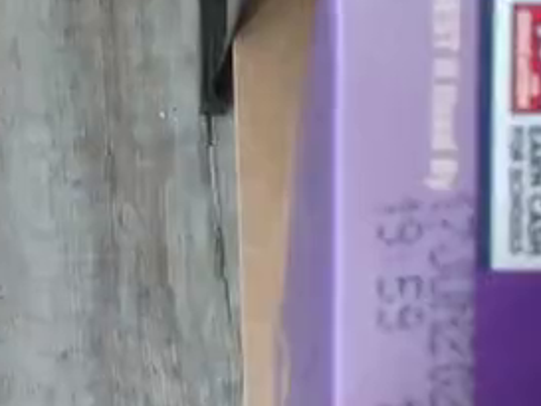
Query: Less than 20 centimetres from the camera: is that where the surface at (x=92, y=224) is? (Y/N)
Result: N
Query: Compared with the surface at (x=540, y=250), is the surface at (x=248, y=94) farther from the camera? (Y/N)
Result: Y
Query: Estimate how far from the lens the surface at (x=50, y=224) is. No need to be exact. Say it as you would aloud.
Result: thirty-seven centimetres
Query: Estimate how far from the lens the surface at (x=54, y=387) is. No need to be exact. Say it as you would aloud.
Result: thirty-seven centimetres
